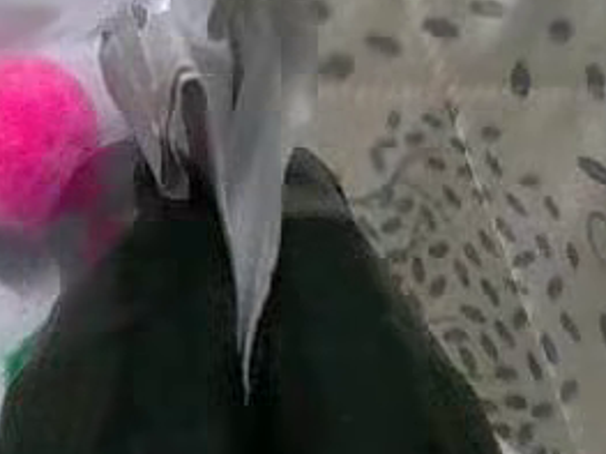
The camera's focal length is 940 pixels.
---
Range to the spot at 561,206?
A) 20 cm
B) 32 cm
A
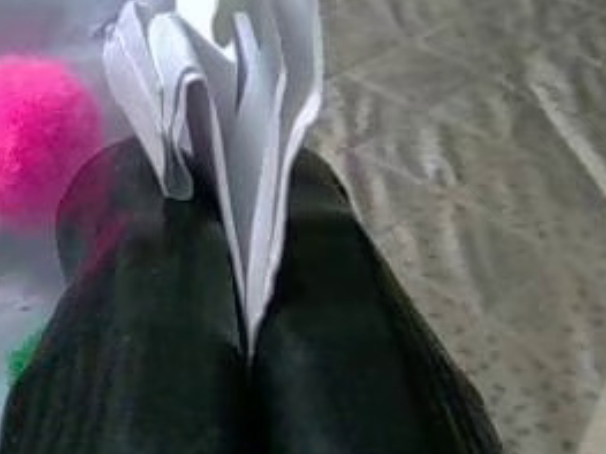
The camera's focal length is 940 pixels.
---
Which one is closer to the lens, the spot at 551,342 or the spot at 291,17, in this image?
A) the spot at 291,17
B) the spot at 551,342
A
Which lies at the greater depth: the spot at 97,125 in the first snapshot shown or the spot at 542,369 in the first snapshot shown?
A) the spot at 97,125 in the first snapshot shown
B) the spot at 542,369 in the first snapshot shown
B
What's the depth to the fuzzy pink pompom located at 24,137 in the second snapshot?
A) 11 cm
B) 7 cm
A
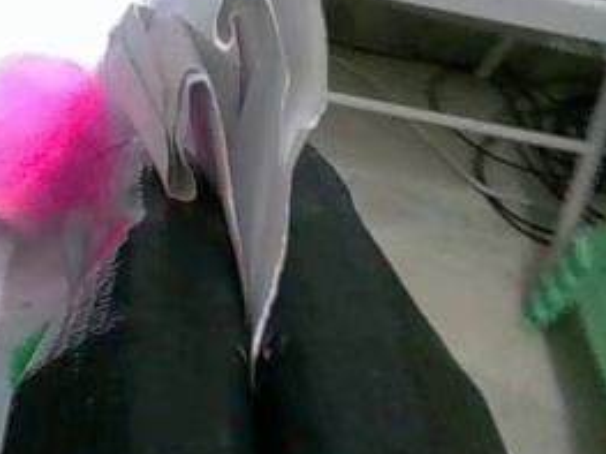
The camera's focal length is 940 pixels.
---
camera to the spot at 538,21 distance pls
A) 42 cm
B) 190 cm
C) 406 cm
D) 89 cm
D
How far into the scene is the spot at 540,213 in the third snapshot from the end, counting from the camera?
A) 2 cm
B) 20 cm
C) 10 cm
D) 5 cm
B
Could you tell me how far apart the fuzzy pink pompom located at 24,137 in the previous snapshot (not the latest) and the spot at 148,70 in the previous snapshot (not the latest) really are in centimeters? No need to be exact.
2 cm
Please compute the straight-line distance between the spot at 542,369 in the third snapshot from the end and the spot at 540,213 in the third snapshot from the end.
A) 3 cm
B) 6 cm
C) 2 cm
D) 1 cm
A
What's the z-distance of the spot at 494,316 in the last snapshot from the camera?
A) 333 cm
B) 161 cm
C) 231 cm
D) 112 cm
D
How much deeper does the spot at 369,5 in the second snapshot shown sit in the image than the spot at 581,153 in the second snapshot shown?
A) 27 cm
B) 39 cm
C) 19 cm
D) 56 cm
C
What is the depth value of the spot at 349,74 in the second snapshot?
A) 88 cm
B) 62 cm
A
